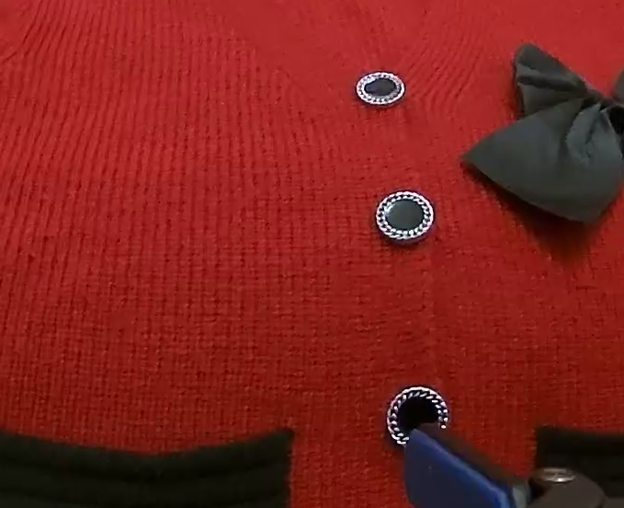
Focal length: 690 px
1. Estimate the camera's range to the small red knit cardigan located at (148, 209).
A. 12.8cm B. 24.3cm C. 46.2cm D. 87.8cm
B.
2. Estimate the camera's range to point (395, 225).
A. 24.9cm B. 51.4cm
A.
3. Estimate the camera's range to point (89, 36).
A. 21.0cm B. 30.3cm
B.
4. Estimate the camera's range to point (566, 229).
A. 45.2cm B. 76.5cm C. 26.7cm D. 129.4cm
C.
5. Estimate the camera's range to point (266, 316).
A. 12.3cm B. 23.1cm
B.
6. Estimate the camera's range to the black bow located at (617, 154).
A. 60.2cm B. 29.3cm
B.
